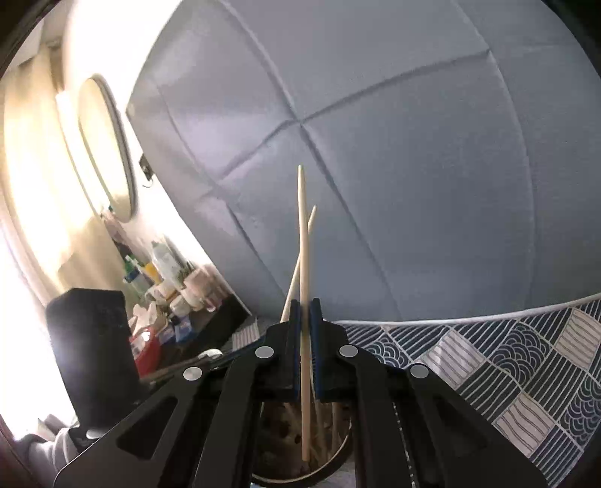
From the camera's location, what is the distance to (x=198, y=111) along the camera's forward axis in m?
0.270

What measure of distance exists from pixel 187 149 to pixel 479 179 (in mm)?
408

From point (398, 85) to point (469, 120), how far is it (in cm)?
6.9

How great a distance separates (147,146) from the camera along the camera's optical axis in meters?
0.387

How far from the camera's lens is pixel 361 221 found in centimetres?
25.4

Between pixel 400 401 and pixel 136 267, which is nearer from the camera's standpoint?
pixel 400 401

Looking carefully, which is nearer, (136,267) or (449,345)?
(449,345)

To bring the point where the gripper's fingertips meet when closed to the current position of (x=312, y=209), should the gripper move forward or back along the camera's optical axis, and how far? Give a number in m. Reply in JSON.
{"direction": "forward", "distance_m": 0.139}

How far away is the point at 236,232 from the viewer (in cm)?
39.3

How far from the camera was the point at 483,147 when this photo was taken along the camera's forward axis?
0.138 meters

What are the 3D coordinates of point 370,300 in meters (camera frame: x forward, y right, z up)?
(0.326, 0.106, -0.075)

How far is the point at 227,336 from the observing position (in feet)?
1.738

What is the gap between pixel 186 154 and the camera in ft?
1.104

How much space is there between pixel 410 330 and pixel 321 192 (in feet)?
0.788

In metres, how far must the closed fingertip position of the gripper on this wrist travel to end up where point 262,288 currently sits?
0.348

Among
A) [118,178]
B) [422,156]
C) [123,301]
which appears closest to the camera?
[123,301]

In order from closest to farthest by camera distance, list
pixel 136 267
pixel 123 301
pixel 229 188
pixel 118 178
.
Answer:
pixel 123 301, pixel 229 188, pixel 118 178, pixel 136 267

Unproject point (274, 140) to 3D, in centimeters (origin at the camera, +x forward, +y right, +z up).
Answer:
(24.5, -2.9, 12.6)

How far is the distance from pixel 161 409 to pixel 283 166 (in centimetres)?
26.1

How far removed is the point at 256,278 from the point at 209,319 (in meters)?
0.186

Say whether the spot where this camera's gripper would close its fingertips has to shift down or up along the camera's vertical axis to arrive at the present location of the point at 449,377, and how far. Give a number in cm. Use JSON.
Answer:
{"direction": "down", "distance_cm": 12.1}

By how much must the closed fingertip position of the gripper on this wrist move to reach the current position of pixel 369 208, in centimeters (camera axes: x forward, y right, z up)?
(11.0, 7.4, 8.1)

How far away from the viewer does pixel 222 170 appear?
1.040 feet

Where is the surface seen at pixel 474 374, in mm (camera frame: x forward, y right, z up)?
(188, 212, -151)

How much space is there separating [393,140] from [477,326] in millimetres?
267

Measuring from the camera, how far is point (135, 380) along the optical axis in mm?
126

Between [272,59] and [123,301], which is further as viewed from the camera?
[272,59]
